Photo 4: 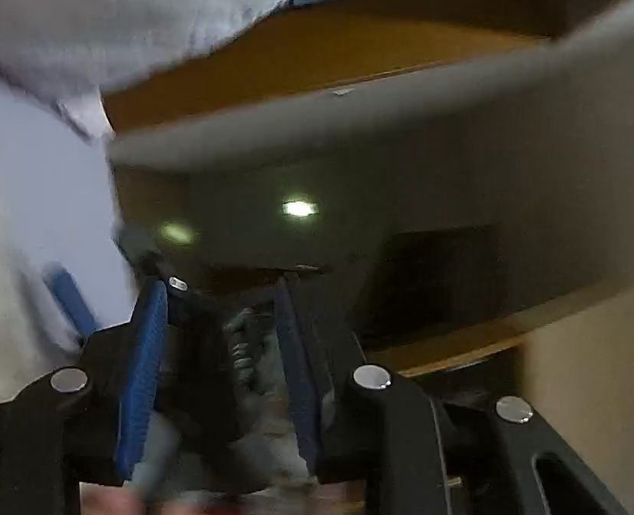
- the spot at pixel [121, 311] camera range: 0.43m
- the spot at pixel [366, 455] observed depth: 0.07m
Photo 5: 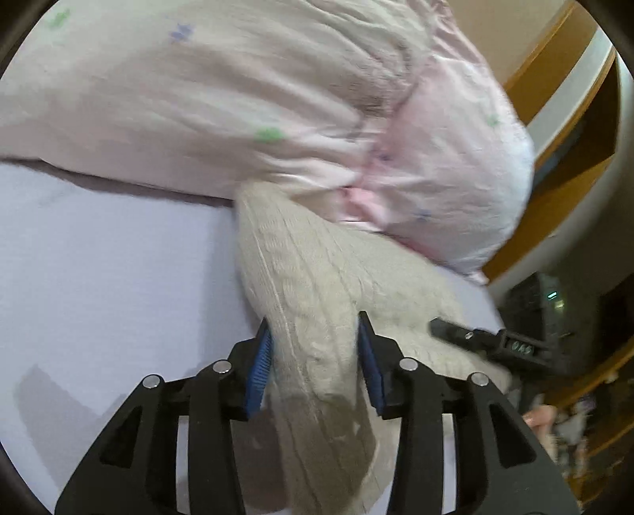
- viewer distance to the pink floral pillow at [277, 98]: 0.15m
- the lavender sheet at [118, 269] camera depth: 0.12m
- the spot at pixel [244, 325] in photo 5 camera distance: 0.16m
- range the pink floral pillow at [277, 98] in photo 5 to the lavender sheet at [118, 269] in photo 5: 0.16m
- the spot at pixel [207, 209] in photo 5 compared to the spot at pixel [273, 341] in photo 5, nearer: the spot at pixel [273, 341] in photo 5
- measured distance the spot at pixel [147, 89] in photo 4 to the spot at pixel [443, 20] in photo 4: 1.08m
